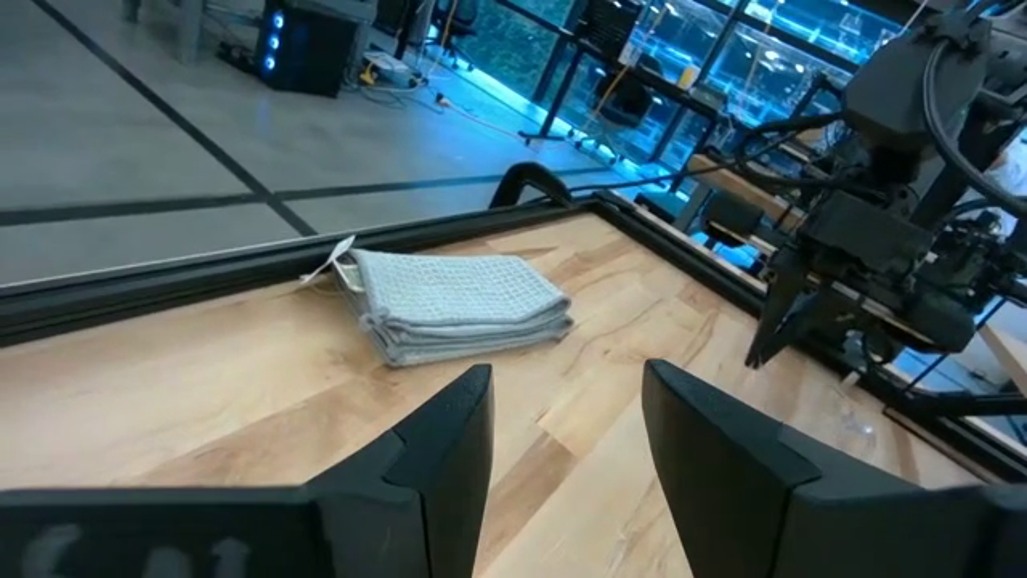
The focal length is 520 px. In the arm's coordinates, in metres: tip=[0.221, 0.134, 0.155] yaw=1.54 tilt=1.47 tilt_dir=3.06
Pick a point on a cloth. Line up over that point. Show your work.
Cloth: at (446, 307)
Spot straight below the gripper: below the image
Gap right in the image: about -0.012 m
Gap up in the image: about 0.249 m
Image right, in the arm's axes = (cos(yaw), sin(yaw)) = (cos(1.54), sin(1.54)) = (0.031, 1.000)
Image up, in the arm's axes = (-sin(yaw), cos(yaw)) = (-1.000, 0.031)
Move = gap right * image right + gap up * image up = -0.012 * (0.031, 1.000) + 0.249 * (-1.000, 0.031) = (-0.249, -0.004) m
New position = tip + move = (0.221, 0.134) + (-0.249, -0.004) = (-0.028, 0.130) m
Distance to move = sqrt((-0.249)^2 + (-0.004)^2) = 0.249 m
Lined up before the move (within 0.02 m)? 0.249 >= 0.02, so no
